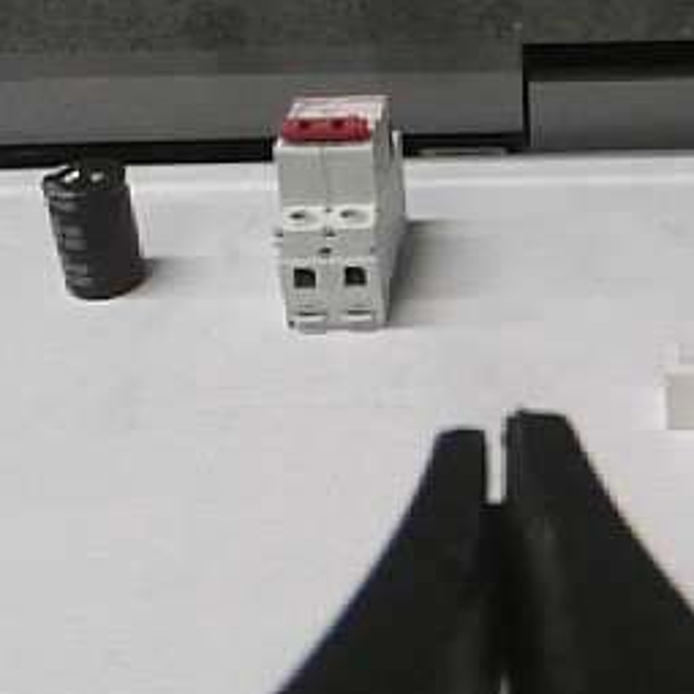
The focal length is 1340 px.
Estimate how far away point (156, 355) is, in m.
0.47
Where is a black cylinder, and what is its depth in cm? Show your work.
Location: (96, 232)
Endpoints: (79, 159), (109, 297)
Size in the image = √((109 - 79)² + (297 - 159)²) = 141 px
Real size ≈ 5.3 cm
Depth = focal length × real size / size in the image = 1340 × 5.3 / 141 = 50.4 cm
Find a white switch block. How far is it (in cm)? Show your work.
Location: (341, 221)
Endpoints: (340, 99), (340, 327)
Size in the image = 327 - 99 = 228 px
Real size ≈ 8.2 cm
Depth = focal length × real size / size in the image = 1340 × 8.2 / 228 = 48.2 cm
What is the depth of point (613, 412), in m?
0.43
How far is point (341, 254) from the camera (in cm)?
46.4
